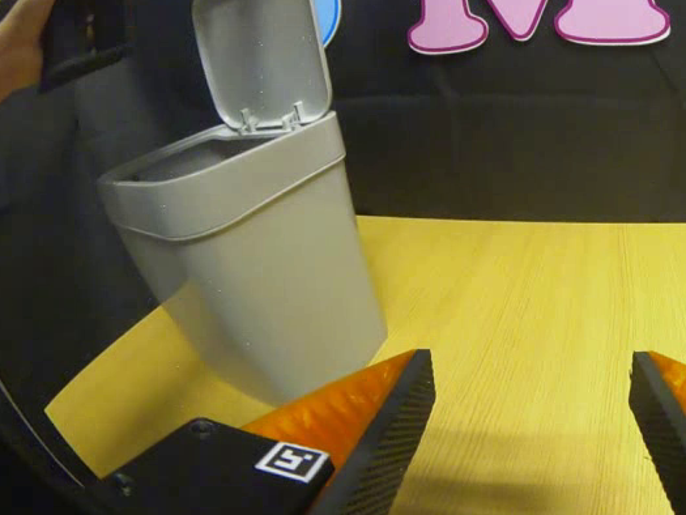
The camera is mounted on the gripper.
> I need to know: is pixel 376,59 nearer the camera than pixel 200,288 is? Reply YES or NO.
NO.
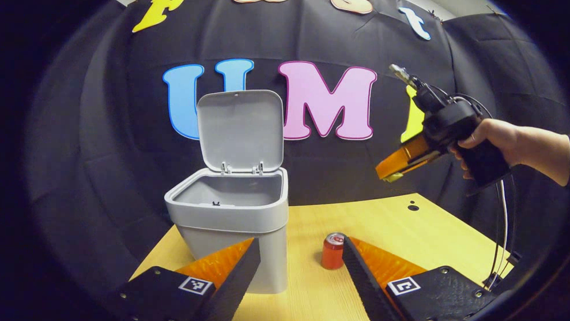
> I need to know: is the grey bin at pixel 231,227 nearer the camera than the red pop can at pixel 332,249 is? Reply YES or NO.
YES.
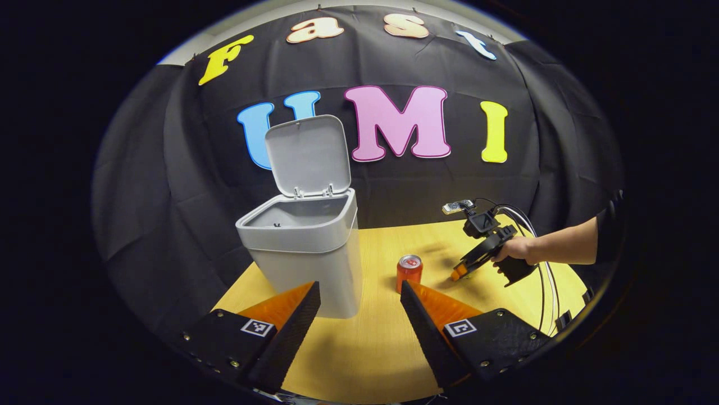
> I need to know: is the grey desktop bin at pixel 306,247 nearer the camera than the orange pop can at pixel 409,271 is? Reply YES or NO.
YES.
